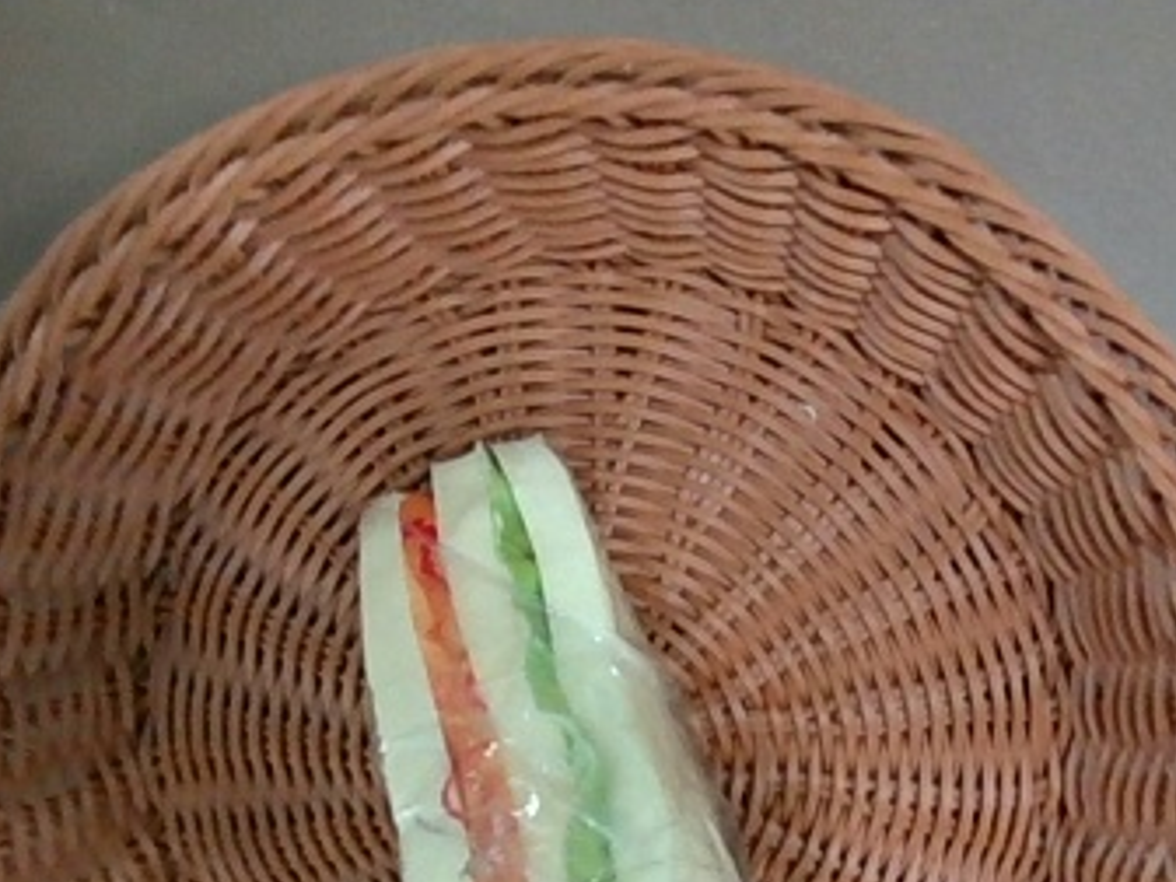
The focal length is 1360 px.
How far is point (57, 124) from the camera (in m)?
0.310
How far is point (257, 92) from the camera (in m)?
0.307
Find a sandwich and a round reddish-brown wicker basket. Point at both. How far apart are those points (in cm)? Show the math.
Sandwich: pixel (544, 834), depth ≈ 24.0 cm
Round reddish-brown wicker basket: pixel (1016, 484), depth ≈ 29.4 cm
Gap across the image ≈ 11.6 cm
Depth gap = 29.4 − 24.0 = 5.4 cm
Straight-line distance = √(gap across the image² + depth gap²) = √(11.6² + 5.4²) = 12.8 cm
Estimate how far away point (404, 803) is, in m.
0.247
